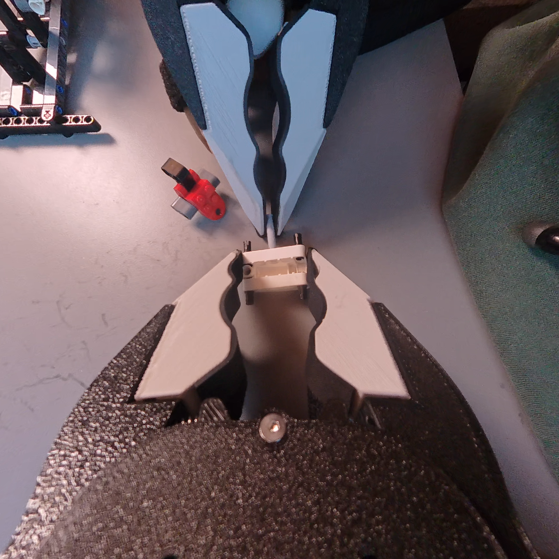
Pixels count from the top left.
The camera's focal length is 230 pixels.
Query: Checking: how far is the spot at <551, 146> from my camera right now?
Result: 4 inches
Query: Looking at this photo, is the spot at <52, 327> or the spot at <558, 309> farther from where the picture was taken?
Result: the spot at <52, 327>
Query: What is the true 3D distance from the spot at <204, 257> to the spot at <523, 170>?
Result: 7 inches
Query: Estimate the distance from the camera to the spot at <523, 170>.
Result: 5 inches
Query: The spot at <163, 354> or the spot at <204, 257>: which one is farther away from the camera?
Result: the spot at <204, 257>
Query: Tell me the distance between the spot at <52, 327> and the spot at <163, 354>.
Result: 5 inches
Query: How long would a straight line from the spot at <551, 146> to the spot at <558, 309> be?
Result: 3 inches
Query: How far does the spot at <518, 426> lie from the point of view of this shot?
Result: 5 inches
